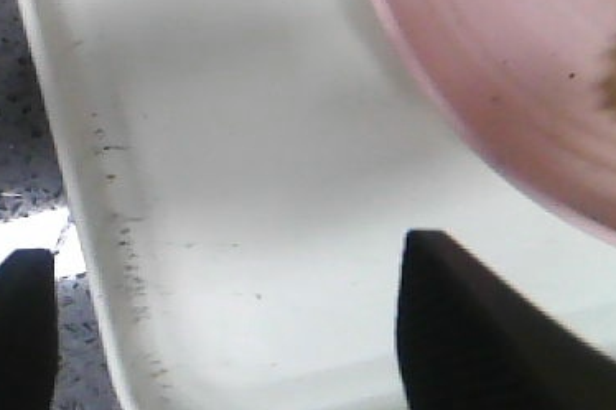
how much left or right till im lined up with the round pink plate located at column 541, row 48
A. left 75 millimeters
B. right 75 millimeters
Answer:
B
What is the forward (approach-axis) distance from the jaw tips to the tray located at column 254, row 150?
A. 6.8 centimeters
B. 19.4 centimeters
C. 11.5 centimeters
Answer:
A
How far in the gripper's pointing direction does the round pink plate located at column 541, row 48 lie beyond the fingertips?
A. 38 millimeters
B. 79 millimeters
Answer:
B
